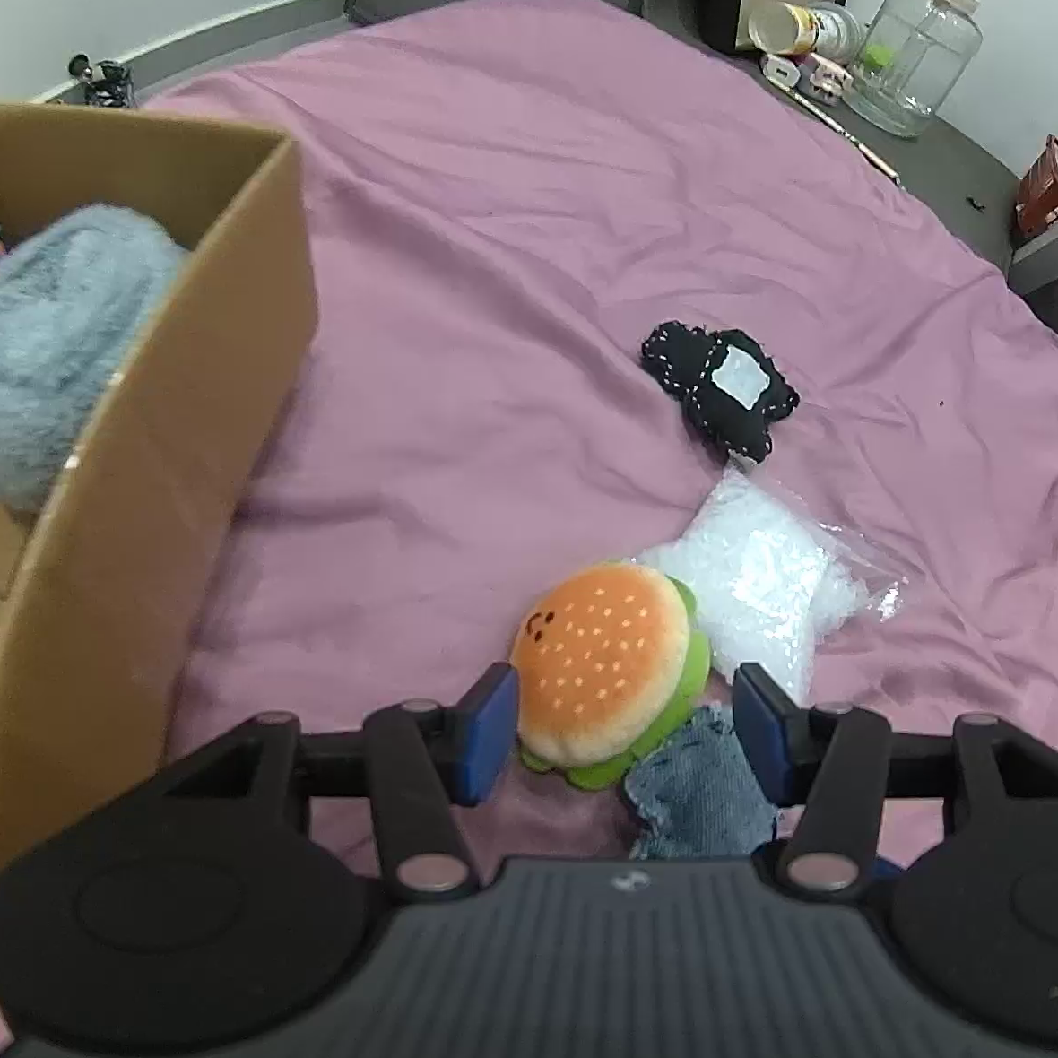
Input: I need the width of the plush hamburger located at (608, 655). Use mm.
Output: 61 mm.
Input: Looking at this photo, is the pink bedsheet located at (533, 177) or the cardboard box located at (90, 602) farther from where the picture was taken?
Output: The pink bedsheet.
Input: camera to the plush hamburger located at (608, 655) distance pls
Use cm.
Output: 16.9 cm.
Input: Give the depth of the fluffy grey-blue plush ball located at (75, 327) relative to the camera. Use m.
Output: 0.116 m.
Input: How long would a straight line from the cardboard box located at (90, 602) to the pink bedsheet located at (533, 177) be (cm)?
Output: 27.7 cm.
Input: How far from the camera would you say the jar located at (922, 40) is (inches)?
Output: 21.1 in.
